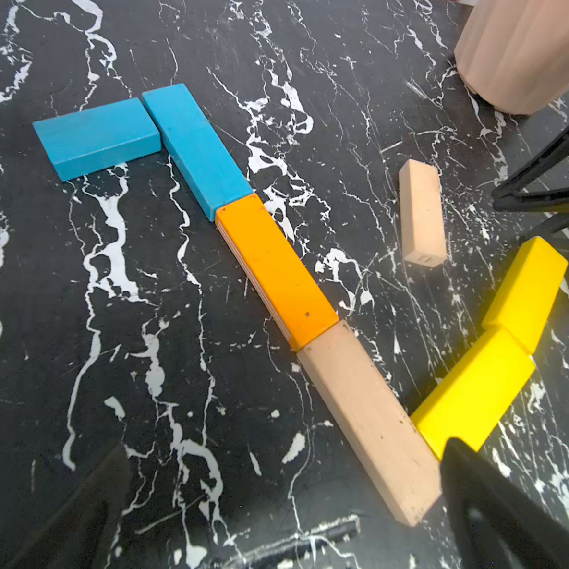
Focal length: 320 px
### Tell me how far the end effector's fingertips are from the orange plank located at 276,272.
approx. 98 millimetres

